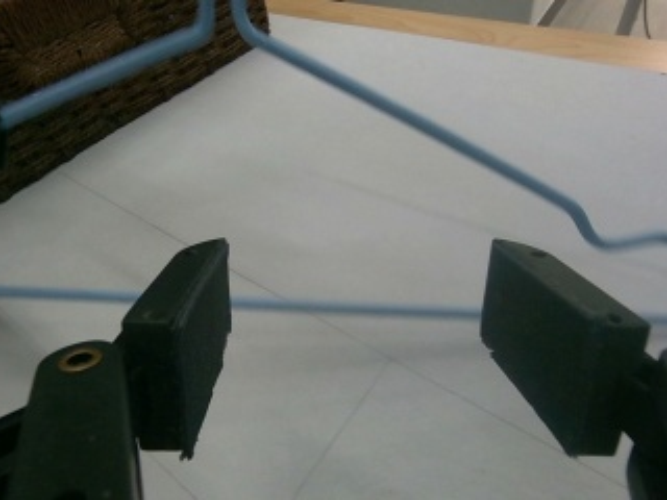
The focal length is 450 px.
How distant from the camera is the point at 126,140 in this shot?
0.351 metres

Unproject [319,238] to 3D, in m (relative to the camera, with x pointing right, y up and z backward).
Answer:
(-0.008, 0.006, -0.256)

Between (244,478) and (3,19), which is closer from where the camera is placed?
(244,478)

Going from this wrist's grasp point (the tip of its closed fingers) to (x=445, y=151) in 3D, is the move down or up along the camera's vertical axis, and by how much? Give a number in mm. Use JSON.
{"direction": "up", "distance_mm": 73}

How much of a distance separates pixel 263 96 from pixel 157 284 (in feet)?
1.061

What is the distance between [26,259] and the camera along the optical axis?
0.271m

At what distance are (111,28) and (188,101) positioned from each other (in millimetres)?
78

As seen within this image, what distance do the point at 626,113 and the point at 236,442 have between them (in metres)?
0.313

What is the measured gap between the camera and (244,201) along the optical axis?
286 mm

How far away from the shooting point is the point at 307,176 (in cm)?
29.7

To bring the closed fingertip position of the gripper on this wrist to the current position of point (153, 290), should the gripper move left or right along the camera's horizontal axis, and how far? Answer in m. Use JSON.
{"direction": "left", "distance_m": 0.036}

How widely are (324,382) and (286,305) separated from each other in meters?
0.047

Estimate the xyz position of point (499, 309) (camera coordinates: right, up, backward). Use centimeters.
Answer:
(3.6, -1.3, -10.0)

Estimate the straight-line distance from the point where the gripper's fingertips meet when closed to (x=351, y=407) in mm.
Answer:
95

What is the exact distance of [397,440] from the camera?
0.584 feet

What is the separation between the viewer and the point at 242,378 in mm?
202

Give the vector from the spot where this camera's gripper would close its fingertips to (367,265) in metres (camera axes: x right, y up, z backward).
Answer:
(0.013, 0.000, -0.127)

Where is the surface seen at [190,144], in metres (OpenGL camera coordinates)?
(-0.108, 0.079, -0.337)

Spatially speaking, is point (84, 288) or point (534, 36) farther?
point (534, 36)

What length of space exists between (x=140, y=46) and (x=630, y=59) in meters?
0.402

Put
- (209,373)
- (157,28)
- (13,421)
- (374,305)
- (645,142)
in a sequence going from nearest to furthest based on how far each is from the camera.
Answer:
(13,421) → (209,373) → (374,305) → (645,142) → (157,28)

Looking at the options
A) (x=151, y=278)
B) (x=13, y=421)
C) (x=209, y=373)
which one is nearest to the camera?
(x=13, y=421)

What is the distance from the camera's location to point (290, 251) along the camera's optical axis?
252 millimetres

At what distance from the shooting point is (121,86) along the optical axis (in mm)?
353

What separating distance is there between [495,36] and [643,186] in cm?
25.1

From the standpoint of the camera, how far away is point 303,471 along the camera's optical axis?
0.568 ft
